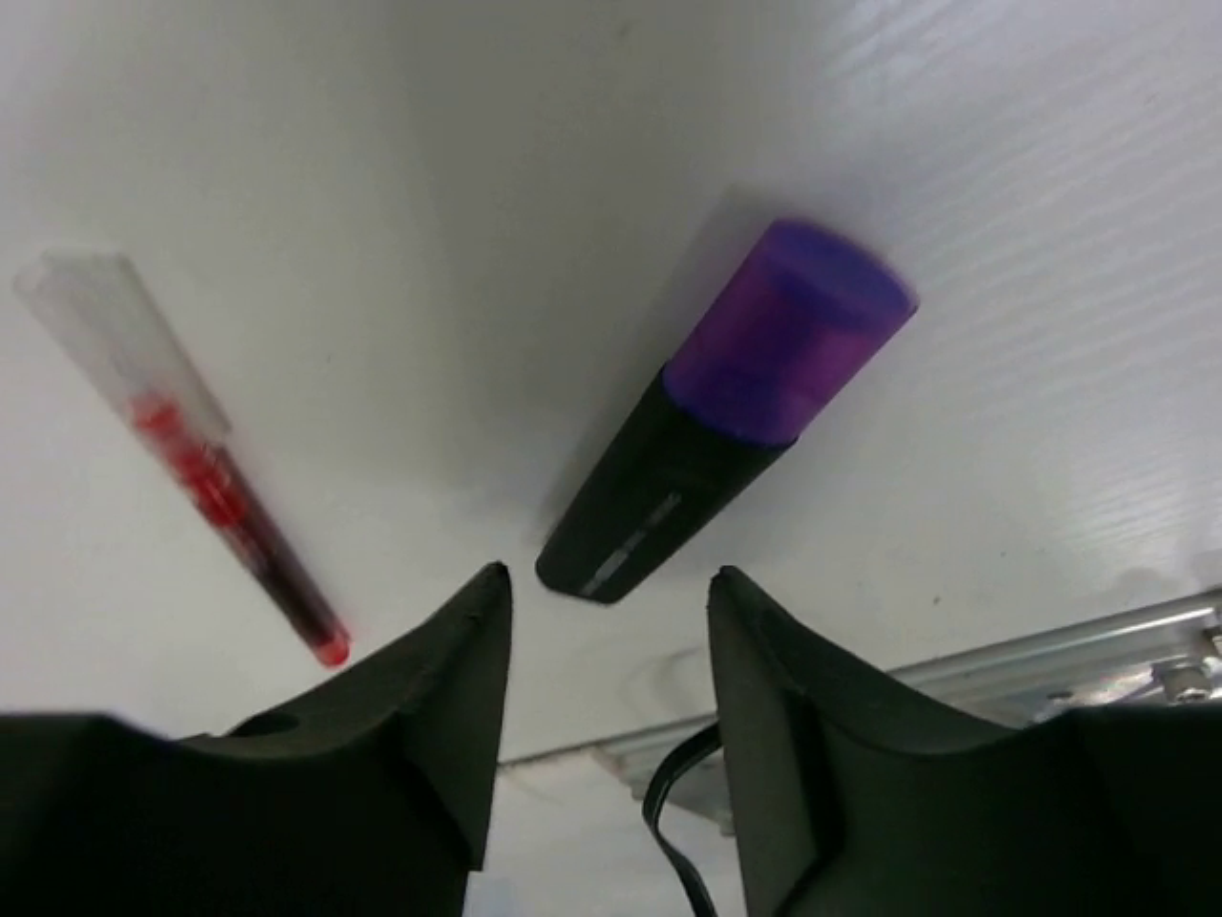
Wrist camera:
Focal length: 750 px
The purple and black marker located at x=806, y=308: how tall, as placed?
approx. 16 mm
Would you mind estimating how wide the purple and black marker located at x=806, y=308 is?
approx. 25 mm
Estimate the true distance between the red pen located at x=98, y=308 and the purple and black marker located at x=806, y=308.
approx. 120 mm
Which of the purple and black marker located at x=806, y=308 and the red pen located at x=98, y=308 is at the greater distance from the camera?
the red pen
